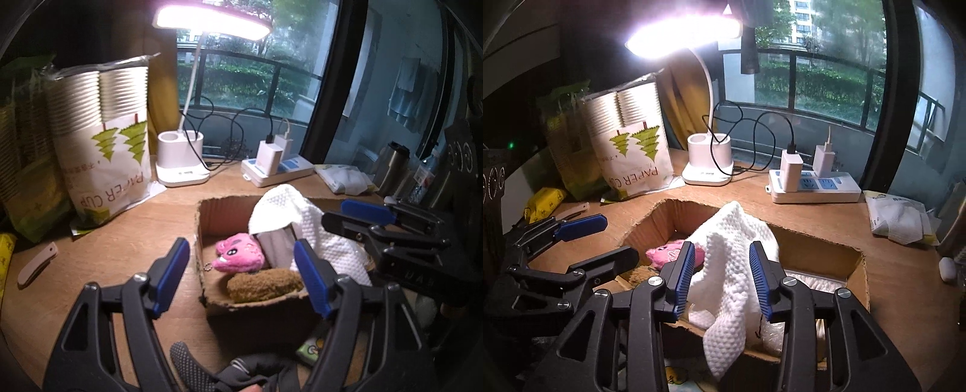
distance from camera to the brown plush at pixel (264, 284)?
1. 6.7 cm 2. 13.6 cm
2. 13.6 cm
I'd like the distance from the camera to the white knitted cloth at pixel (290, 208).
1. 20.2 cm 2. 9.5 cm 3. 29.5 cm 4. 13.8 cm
1. 20.2 cm
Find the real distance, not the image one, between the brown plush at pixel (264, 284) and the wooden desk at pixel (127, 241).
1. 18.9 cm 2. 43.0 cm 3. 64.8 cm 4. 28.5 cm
1. 18.9 cm
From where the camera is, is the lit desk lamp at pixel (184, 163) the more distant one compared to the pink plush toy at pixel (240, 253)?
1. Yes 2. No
1. Yes
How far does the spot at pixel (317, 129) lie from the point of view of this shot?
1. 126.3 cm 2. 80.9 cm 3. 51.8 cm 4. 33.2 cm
3. 51.8 cm
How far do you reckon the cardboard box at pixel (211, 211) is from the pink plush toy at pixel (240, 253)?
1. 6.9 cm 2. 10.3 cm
1. 6.9 cm
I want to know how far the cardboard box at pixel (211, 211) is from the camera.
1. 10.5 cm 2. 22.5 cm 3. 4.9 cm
2. 22.5 cm
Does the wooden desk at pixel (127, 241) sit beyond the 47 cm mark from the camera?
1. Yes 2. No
2. No
